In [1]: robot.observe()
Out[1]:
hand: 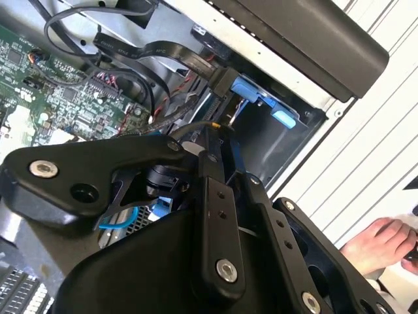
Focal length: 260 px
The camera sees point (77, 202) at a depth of 6.7 cm.
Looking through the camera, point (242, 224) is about 10.6 cm away.
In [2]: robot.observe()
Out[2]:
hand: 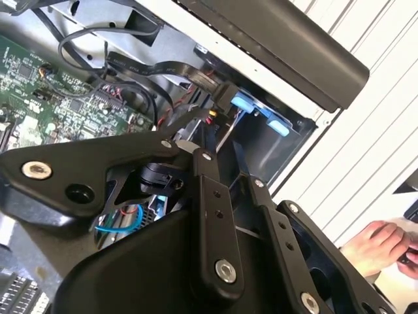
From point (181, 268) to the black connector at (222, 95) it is 9.6 cm.
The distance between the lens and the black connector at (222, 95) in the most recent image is 14.0 cm.
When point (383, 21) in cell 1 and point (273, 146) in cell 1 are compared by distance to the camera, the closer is point (273, 146) in cell 1.
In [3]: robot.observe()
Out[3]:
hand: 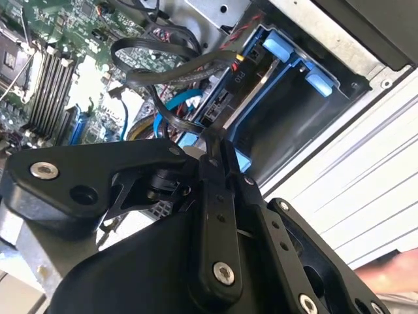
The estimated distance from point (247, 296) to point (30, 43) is 38.5 cm.
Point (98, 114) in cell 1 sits 29.5 cm from the camera.
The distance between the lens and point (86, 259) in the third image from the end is 6.2 cm.
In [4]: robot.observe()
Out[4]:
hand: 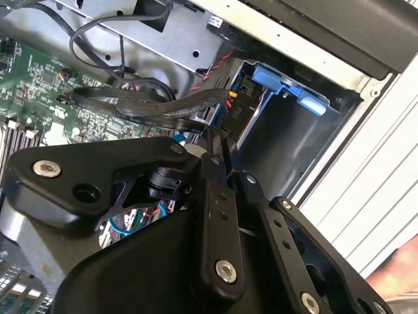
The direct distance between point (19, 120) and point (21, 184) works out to 29.5 cm.
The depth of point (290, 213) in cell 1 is 11.1 cm.
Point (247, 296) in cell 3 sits 6.9 cm from the camera.
